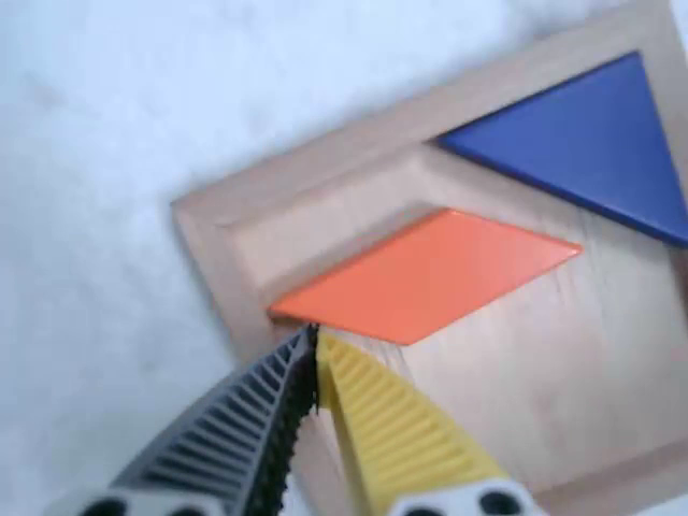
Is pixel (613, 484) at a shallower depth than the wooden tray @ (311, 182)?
no
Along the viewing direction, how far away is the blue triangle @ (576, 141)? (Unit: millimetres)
Its depth is about 115mm.
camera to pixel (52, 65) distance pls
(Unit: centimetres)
Depth: 11.6cm.
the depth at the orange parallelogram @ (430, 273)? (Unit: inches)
That's 4.7in.
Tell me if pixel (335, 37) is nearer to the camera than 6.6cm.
no
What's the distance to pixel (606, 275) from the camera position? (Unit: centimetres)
About 12.8cm from the camera.
